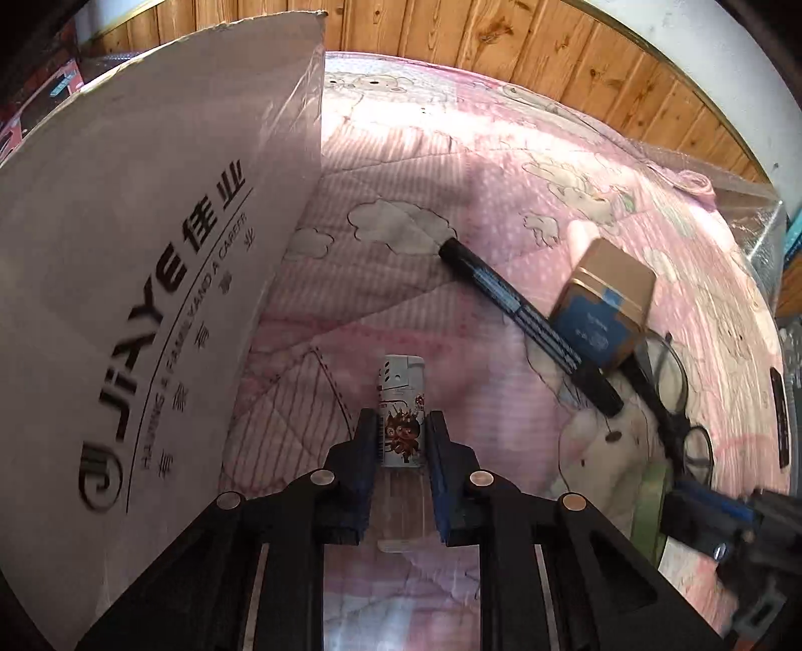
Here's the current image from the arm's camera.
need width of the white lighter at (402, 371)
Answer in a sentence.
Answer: Measured across, the white lighter at (402, 371) comes to 17 mm.
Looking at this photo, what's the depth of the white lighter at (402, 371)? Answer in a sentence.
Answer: The z-distance from the camera to the white lighter at (402, 371) is 124 mm.
